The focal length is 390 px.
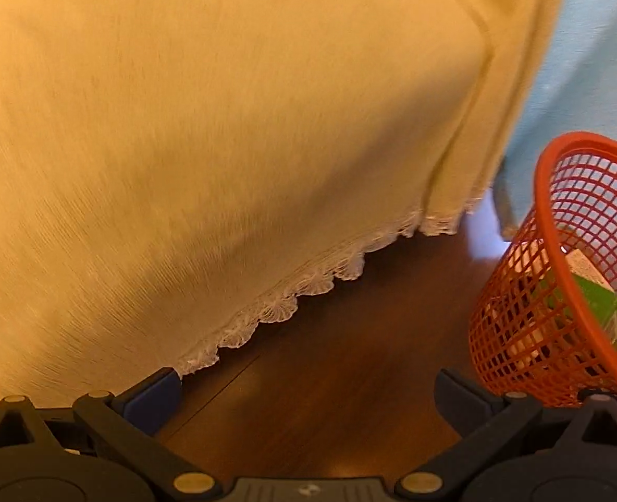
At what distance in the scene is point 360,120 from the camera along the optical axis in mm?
252

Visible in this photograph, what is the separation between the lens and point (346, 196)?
32.7cm

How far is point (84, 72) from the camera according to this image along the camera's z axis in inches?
7.44

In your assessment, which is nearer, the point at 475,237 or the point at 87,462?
the point at 87,462

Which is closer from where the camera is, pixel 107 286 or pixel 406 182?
pixel 107 286

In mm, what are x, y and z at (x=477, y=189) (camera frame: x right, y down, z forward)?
(225, -85, 484)

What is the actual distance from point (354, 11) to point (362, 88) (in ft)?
0.212

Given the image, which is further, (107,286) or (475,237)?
(475,237)

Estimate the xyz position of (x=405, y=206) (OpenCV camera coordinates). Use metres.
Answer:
(0.113, -0.053, 0.448)

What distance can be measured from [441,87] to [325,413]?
434 mm

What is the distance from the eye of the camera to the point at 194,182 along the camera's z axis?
0.686 ft

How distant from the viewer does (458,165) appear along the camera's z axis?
405 mm

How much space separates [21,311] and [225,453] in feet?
1.305

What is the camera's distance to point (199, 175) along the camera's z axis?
0.684 ft

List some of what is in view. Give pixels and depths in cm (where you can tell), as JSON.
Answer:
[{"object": "box", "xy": [592, 301]}, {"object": "yellow bedspread", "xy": [162, 155], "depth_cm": 19.4}, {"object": "wooden floor", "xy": [329, 363], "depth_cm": 53.8}]

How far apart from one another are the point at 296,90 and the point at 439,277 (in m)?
0.471

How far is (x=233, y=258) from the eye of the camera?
277 mm

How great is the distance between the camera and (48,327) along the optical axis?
180 millimetres
